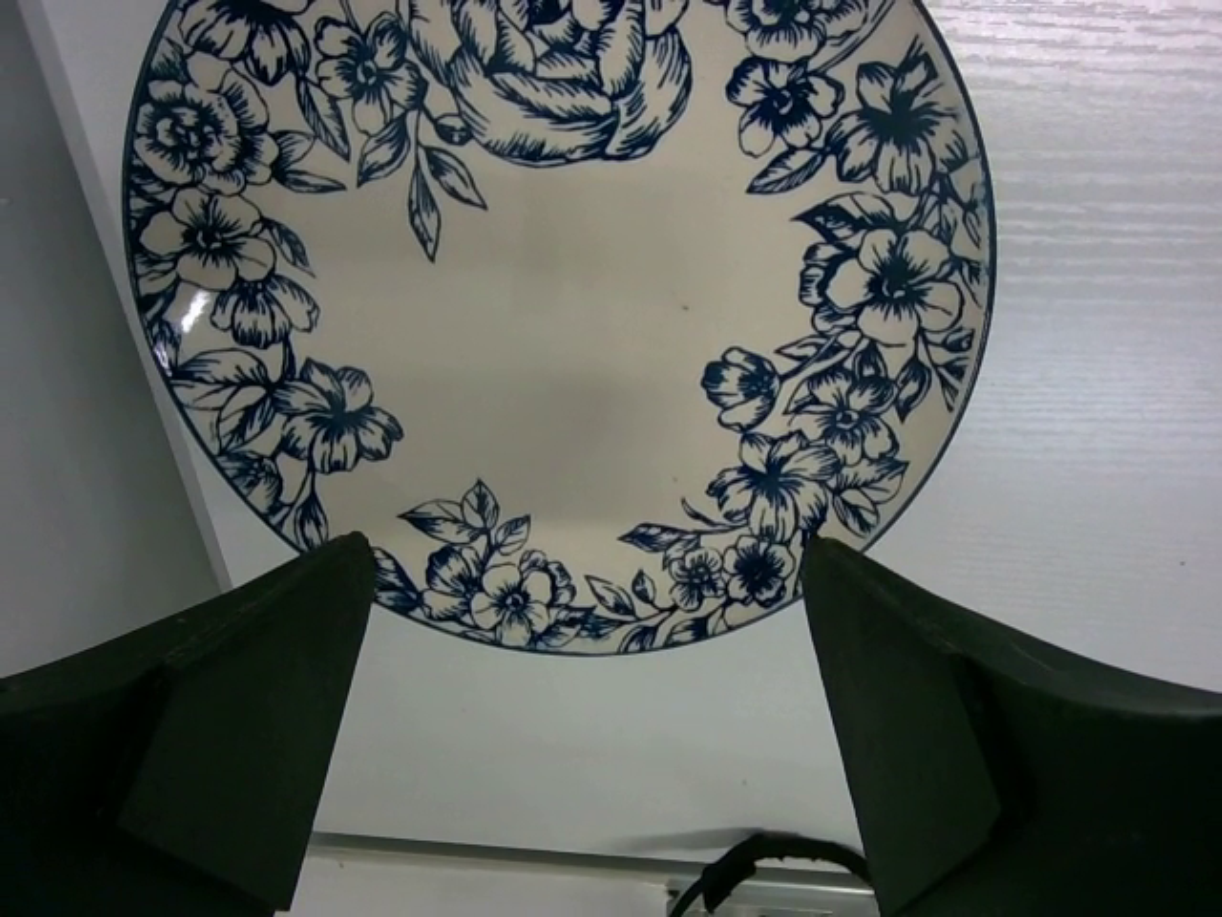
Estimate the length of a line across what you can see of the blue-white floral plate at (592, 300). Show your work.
Real span ~ 21.6 cm
Edges: (146, 327), (986, 327)
Span in the image = 986 - 146 = 840 px
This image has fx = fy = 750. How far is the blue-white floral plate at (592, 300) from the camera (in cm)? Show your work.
Distance from the camera = focal length * real span / span in the image = 750 * 21.6 / 840 = 19.3 cm
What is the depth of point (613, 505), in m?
0.234
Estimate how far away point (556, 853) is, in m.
0.344
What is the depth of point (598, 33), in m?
0.169
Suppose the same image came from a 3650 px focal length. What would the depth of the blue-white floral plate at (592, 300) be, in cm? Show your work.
Distance from the camera = focal length * real span / span in the image = 3650 * 21.6 / 840 = 93.9 cm
